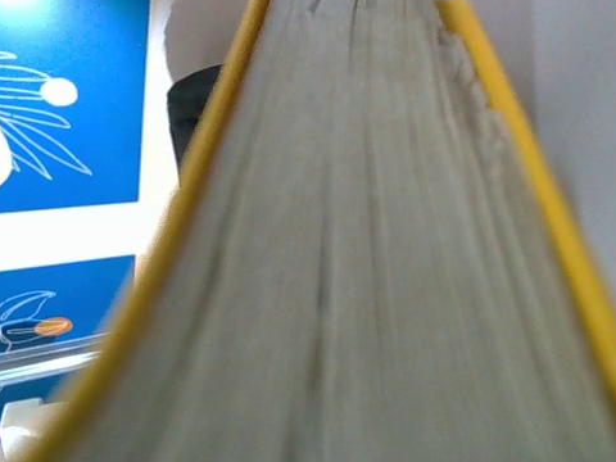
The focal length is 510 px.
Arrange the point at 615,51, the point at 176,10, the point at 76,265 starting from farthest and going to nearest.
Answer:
the point at 76,265
the point at 176,10
the point at 615,51

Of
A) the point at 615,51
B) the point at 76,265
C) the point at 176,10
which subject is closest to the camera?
the point at 615,51

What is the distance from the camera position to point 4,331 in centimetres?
84.2

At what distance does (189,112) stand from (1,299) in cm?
51.7

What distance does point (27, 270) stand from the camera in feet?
2.44

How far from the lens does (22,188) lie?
0.62 m

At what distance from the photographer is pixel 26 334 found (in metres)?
0.87

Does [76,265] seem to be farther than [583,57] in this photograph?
Yes

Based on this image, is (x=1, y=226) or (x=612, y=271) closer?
(x=612, y=271)

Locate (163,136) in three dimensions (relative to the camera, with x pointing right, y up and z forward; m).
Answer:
(-0.180, 0.118, 0.635)

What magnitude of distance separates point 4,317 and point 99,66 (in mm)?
497

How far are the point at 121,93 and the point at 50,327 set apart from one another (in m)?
0.51

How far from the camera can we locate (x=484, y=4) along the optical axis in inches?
11.35

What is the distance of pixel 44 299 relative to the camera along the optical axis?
81.2cm

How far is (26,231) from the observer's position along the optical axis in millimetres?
682

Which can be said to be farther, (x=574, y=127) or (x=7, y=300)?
(x=7, y=300)

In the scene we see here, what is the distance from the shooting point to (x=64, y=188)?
0.65 m

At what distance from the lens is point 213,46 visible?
560 mm

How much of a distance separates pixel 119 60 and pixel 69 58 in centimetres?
4.8

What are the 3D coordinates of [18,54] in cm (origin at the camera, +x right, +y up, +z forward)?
(-28.1, 17.1, 49.6)

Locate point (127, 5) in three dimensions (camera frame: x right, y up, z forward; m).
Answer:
(-0.175, 0.219, 0.494)

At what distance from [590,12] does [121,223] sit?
651 mm

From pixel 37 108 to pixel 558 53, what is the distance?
1.687 feet
